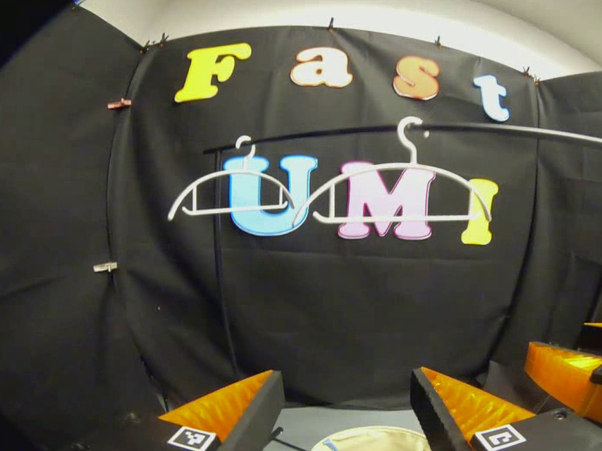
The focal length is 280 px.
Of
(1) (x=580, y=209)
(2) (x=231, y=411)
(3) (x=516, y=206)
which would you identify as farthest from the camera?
(3) (x=516, y=206)

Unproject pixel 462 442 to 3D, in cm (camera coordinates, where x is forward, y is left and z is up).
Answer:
(5.1, -5.0, -8.2)

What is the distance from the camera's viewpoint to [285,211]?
0.93 metres

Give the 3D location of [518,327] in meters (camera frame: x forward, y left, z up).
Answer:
(0.880, -0.977, -0.520)

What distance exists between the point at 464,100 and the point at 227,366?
1633 mm

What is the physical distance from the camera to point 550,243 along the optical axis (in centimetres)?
80.9

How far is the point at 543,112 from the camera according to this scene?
0.83 m

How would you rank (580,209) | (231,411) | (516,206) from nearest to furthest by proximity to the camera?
(231,411) → (580,209) → (516,206)

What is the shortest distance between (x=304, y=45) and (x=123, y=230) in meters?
1.09

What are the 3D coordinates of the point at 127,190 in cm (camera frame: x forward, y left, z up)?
(93.0, 69.4, 17.2)

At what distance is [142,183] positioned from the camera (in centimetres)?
93.2

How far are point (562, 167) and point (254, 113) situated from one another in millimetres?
1267

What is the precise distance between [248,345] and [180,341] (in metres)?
0.32

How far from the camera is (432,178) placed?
2.788 ft

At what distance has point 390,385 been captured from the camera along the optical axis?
99.0cm

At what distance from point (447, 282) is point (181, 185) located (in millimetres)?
1086

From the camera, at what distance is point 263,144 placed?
2.989 feet

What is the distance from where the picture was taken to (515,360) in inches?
33.08

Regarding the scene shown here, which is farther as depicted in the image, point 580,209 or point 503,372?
point 503,372

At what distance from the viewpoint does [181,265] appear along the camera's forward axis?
0.97 metres

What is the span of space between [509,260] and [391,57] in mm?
1100

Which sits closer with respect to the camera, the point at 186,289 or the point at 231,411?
the point at 231,411

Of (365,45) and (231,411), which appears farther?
(365,45)
